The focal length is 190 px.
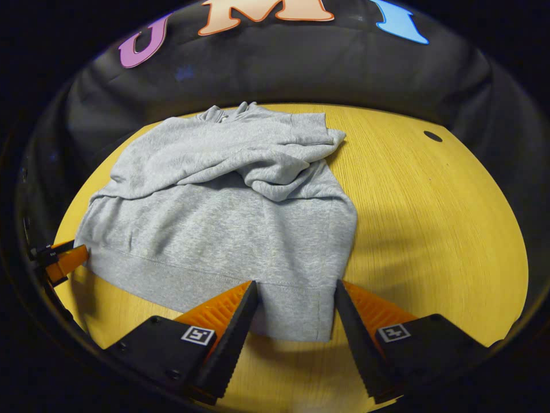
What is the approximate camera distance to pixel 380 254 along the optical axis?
0.499ft

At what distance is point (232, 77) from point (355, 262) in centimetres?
58.8

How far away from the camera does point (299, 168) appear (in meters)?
0.196

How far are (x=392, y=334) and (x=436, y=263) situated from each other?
144 millimetres

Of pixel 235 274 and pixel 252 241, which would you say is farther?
pixel 252 241

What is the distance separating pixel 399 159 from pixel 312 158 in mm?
169

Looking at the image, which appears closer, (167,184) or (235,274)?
(235,274)

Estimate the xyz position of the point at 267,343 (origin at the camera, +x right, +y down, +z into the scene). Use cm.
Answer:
(-1.0, 12.5, 10.9)

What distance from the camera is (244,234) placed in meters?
0.177

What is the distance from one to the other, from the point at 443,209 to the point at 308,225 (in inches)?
7.66

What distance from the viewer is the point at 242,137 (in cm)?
27.6

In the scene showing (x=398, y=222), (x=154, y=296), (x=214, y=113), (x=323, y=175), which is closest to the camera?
(x=154, y=296)

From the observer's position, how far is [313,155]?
212 mm

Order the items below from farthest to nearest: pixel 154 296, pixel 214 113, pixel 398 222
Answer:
pixel 214 113
pixel 398 222
pixel 154 296

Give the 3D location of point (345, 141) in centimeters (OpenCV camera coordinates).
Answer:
(12.2, -13.2, 29.2)

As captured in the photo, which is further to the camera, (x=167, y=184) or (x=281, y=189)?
(x=167, y=184)

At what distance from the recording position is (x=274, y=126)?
0.282 metres

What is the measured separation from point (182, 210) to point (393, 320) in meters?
0.228

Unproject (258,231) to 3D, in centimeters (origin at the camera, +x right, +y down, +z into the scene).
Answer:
(-1.7, 2.8, 17.7)

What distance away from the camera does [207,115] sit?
406 millimetres

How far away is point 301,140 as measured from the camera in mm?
228

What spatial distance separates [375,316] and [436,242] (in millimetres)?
147

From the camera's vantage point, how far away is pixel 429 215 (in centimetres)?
16.9
